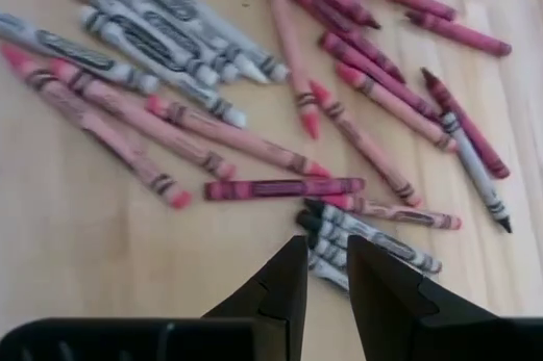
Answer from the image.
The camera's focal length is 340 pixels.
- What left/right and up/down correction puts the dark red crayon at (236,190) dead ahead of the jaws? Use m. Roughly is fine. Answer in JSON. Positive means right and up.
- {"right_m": -0.04, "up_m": 0.00}
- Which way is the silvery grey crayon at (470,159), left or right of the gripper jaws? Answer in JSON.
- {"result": "right"}
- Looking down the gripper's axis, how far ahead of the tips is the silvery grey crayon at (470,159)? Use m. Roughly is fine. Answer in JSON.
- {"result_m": 0.11}
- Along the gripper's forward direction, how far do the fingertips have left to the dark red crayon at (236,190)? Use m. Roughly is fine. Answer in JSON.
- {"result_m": 0.05}
